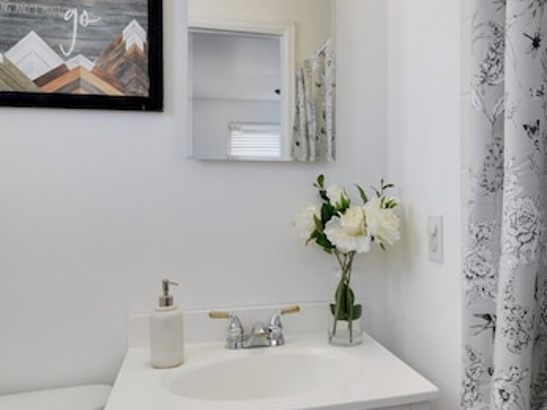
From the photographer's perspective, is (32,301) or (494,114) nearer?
(494,114)

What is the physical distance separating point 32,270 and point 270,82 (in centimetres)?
80

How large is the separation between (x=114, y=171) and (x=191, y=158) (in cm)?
20

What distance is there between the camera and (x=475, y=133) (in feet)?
2.90

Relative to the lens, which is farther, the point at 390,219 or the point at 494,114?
the point at 390,219

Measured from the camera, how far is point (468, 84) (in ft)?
3.24

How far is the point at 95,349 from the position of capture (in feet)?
4.39

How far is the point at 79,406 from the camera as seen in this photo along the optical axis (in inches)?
46.5

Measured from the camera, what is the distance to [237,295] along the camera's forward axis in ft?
4.60

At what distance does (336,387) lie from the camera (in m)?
1.05

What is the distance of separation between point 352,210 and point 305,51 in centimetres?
50

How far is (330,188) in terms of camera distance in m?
1.44

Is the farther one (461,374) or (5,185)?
(5,185)

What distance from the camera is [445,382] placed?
112cm

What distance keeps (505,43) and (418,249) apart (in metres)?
0.61

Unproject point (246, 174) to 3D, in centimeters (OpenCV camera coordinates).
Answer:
(-7, -9, 140)

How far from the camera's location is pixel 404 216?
137 cm

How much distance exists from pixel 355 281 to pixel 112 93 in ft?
2.83

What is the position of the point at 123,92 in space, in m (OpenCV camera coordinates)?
(-0.39, -0.30, 1.34)

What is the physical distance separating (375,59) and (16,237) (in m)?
1.11

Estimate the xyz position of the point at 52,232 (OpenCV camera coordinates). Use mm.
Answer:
(-561, 70, 1325)

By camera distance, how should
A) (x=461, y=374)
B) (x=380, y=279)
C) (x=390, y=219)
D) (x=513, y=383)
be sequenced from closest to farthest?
1. (x=513, y=383)
2. (x=461, y=374)
3. (x=390, y=219)
4. (x=380, y=279)

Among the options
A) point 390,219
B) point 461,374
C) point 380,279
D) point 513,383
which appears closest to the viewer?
point 513,383
